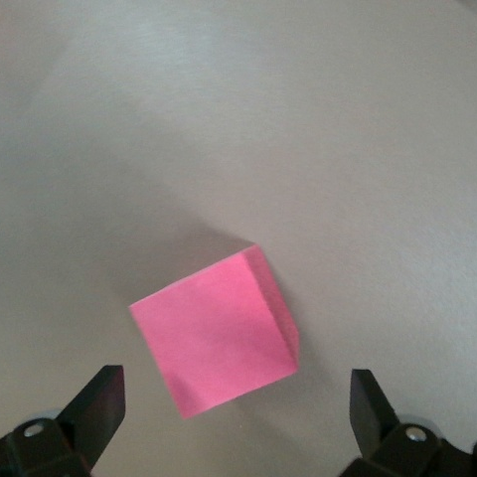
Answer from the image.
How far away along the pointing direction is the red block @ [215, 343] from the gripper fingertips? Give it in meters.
0.010 m.
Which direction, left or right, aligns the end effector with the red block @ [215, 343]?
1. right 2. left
2
